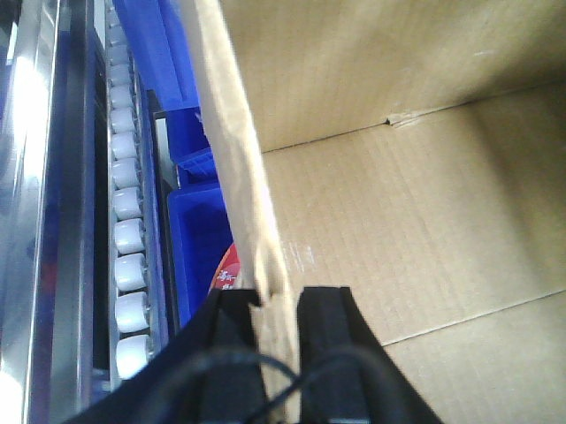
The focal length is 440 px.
The surface at (518, 410) sits 27 cm from the camera.
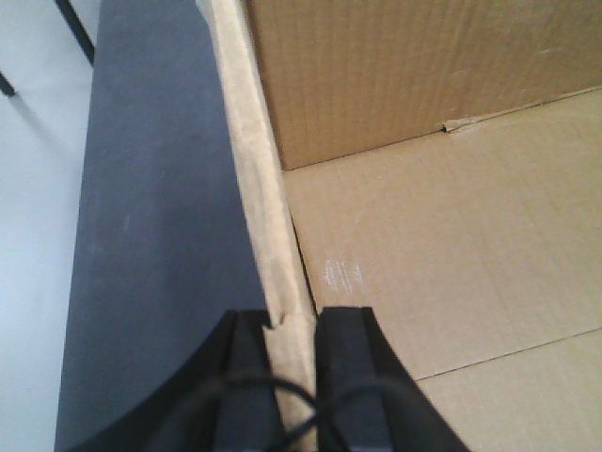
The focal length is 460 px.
The surface at (436, 249) sits 30 cm from the camera.
